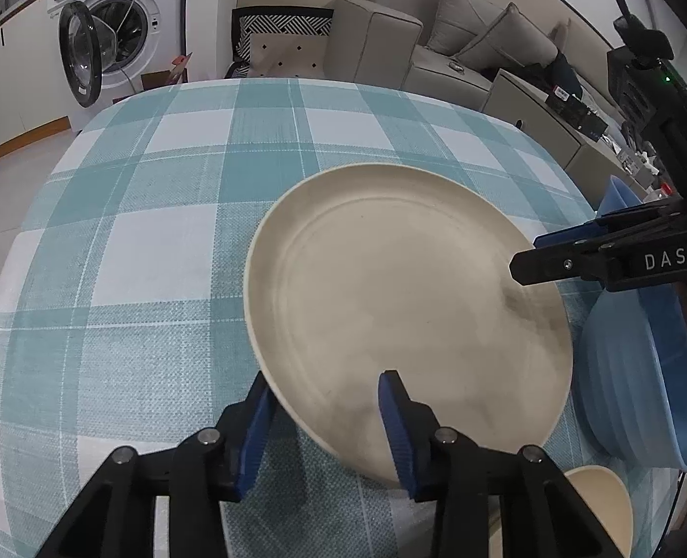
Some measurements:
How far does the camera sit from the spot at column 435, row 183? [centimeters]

20.3 centimeters

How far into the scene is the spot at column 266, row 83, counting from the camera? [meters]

0.307 meters

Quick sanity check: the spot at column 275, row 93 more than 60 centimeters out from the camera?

no

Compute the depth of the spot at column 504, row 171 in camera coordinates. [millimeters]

303 millimeters

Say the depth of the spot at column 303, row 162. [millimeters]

222 millimeters

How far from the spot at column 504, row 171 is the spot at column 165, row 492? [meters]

0.392 meters

